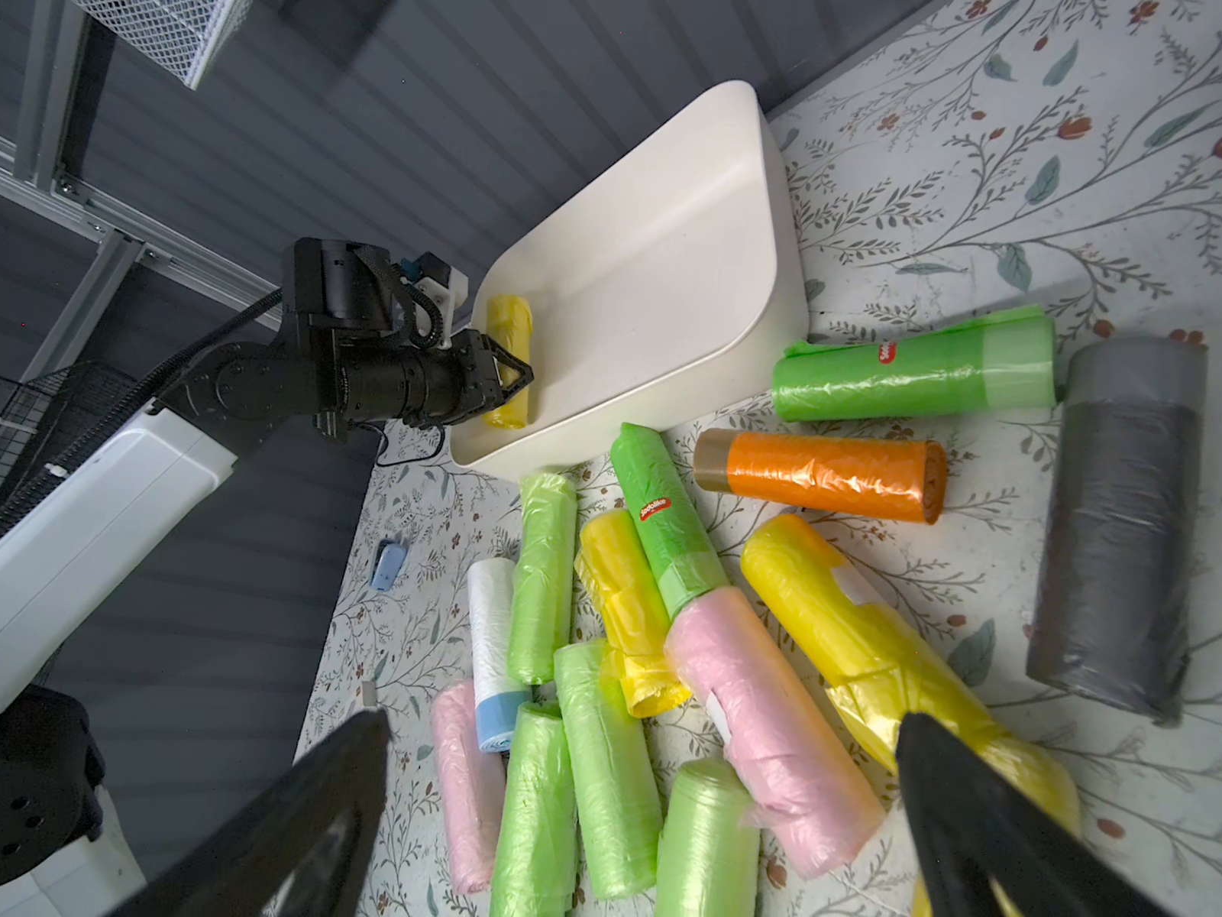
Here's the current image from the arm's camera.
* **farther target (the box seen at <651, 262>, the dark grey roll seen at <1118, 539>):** The box
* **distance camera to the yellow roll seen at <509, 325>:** 54.2 cm
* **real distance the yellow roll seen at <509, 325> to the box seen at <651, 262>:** 16.0 cm
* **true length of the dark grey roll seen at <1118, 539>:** 14.6 cm
